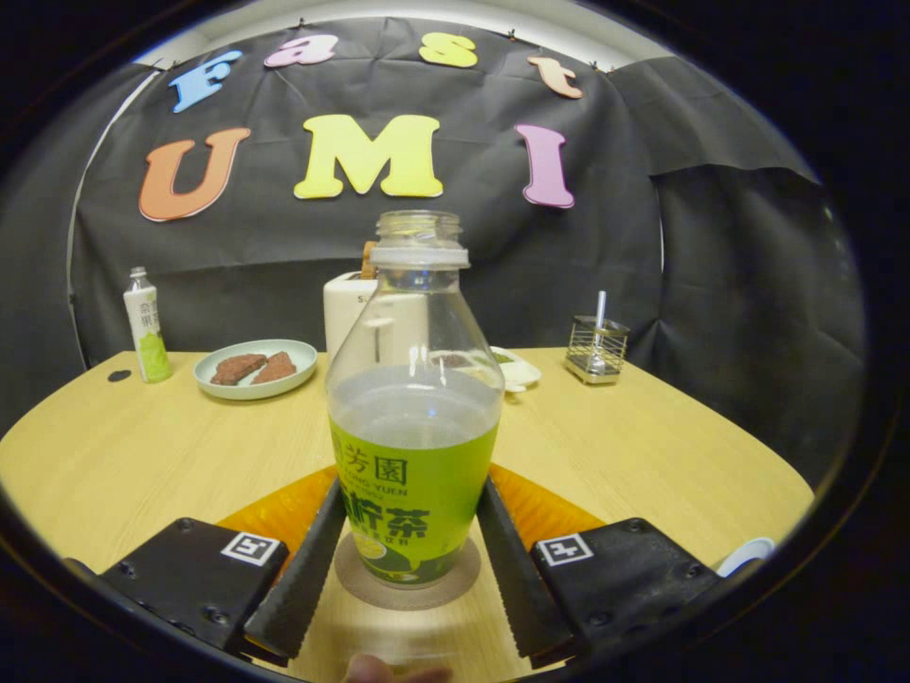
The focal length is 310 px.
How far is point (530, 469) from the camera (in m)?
0.245
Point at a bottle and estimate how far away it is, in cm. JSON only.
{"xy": [414, 382], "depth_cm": 8.8}
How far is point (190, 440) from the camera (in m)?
0.247
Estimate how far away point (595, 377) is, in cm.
40.5
